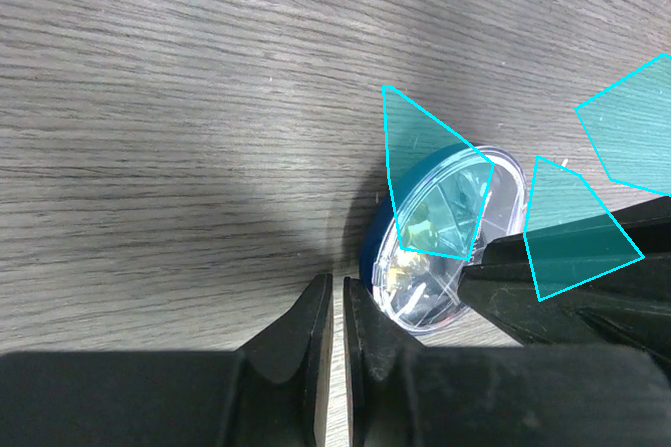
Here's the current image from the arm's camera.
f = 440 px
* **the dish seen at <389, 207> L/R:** right
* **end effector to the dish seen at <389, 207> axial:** 1.3 cm
